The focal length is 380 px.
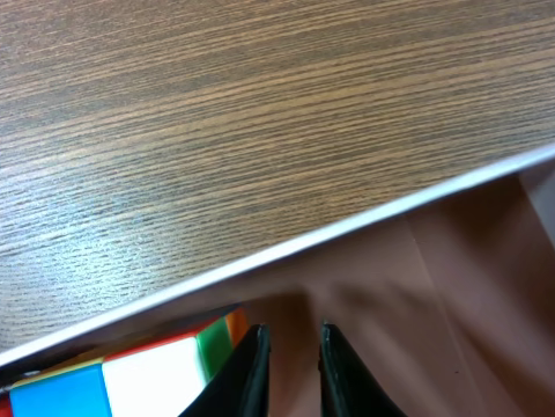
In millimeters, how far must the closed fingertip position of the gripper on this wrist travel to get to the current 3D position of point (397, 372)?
60

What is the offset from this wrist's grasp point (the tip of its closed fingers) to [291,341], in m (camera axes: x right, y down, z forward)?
(0.001, 0.015, 0.043)

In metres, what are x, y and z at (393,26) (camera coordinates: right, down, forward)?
(0.047, -0.073, 0.148)

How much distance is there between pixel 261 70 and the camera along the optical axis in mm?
152

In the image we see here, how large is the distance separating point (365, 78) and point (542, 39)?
2.82 inches

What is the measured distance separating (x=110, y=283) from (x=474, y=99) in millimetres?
159

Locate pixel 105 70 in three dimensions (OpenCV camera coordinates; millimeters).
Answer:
(-71, -57, 159)

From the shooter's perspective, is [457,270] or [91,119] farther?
[91,119]

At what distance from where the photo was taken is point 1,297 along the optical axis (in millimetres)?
152

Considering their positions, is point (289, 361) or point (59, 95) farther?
point (59, 95)

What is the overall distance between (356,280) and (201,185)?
70mm

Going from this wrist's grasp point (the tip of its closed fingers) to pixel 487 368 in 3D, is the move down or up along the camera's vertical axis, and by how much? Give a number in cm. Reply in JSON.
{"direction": "down", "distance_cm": 2.4}

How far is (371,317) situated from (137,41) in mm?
146

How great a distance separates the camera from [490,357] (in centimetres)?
13.1

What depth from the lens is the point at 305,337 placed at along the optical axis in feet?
0.45

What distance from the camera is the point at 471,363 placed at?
0.431 ft

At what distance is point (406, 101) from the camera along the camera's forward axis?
5.69 inches

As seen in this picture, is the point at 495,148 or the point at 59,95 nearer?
the point at 495,148

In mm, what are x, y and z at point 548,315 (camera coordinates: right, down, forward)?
(99, 39, 131)

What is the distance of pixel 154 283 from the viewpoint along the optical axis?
0.482 feet

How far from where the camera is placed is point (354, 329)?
0.447ft

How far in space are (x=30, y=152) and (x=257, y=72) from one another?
98mm

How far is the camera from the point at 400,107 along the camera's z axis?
0.474 feet

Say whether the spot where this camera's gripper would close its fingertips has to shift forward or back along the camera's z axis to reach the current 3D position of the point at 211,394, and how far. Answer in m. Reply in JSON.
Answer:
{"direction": "back", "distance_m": 0.034}

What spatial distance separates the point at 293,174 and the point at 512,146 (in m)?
0.09
